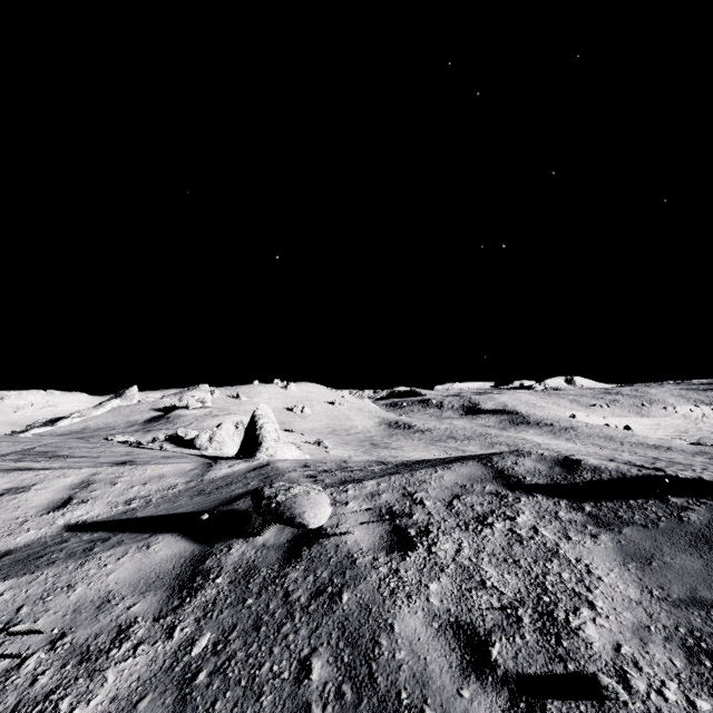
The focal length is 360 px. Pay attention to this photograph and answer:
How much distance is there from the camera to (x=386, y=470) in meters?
7.21

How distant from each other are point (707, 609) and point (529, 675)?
1.54 m

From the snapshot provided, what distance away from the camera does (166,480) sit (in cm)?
703

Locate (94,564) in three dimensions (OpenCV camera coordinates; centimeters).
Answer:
(-282, 223, 383)

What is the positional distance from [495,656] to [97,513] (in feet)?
20.3

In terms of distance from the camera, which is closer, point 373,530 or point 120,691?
point 120,691

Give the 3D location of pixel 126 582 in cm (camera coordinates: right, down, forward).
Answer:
(-229, 225, 355)

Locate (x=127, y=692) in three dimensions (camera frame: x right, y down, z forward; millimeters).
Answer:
(-1633, 2396, 2543)

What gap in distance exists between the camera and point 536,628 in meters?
2.48

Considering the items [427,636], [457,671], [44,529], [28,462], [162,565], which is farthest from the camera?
[28,462]

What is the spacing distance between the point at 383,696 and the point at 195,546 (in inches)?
107

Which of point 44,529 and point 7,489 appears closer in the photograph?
point 44,529

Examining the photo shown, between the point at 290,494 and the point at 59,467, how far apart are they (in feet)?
24.8

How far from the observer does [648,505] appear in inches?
156

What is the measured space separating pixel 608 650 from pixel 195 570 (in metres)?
3.55

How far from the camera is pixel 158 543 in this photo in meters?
4.09

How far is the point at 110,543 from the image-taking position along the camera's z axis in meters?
4.32

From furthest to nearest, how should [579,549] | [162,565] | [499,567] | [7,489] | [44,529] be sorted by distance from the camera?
[7,489] → [44,529] → [162,565] → [579,549] → [499,567]

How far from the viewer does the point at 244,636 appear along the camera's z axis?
9.21 feet

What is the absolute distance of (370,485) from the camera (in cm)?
508

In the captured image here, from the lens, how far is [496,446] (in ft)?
253

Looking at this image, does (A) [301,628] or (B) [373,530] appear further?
(B) [373,530]

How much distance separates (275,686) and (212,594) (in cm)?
128
